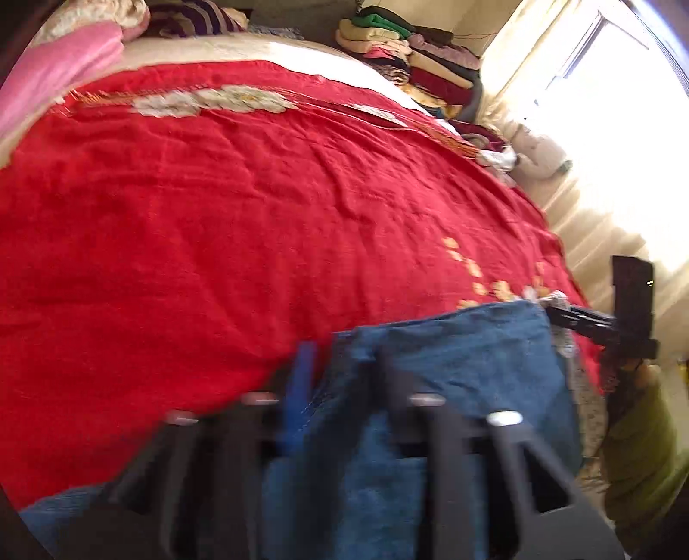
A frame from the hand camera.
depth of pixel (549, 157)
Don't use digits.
One hundred nine centimetres.

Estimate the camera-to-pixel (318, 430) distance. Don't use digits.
Nine centimetres.

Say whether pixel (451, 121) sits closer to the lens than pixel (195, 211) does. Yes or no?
No.

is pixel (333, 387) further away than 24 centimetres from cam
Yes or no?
No.

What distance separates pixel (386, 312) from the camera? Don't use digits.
Fifteen centimetres.

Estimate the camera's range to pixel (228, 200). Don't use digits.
Fifteen centimetres.

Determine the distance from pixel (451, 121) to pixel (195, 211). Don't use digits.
One hundred eighty-two centimetres.

